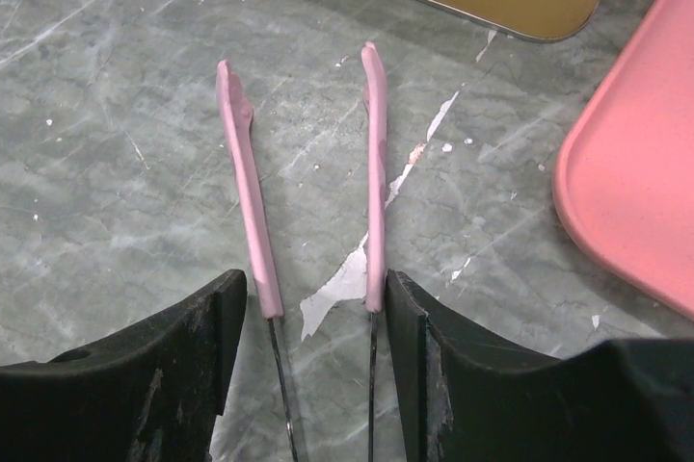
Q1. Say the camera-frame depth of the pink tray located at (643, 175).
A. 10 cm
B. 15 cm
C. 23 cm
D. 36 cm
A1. B.

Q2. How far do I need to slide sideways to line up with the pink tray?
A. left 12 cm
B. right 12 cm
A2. B.

